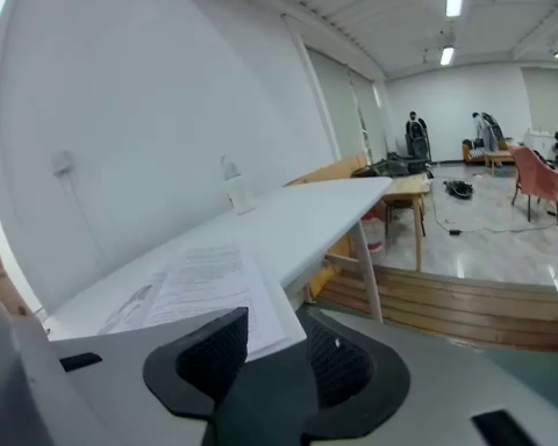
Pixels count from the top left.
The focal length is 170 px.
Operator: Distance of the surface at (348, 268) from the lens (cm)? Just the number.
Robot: 65
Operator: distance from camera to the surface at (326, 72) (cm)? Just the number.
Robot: 201
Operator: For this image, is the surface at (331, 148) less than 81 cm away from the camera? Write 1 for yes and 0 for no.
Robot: 0
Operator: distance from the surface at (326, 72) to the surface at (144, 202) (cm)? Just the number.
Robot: 276
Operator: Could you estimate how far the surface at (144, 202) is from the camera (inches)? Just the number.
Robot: 25
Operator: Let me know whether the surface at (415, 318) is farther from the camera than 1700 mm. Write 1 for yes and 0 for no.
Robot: 0
